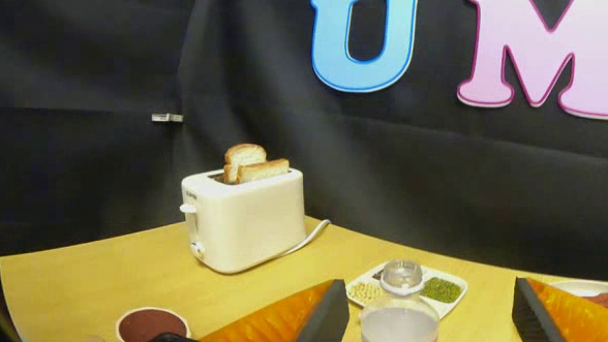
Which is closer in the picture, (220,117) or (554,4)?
(554,4)

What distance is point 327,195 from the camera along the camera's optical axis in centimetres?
82.1

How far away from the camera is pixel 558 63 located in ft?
1.446

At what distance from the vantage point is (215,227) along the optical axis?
1.671 feet

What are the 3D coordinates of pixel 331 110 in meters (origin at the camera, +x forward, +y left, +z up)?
(0.775, -0.060, 0.161)

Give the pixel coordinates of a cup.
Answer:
(150, 329)

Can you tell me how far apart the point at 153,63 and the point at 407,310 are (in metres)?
1.158

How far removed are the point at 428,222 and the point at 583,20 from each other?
1.859 feet

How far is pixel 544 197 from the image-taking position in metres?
0.500

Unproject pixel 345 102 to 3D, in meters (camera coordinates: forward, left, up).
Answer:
(0.747, -0.090, 0.175)

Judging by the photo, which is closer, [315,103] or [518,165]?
[518,165]

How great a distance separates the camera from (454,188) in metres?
0.614

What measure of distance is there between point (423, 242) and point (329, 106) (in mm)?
410

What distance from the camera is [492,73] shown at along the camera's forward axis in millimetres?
527

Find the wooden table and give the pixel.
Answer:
(108, 281)

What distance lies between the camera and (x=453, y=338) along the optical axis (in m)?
0.325

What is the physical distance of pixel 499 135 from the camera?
1.765ft

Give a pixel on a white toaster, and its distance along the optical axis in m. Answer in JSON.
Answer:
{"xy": [242, 217], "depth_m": 0.526}

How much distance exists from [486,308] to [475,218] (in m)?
0.272
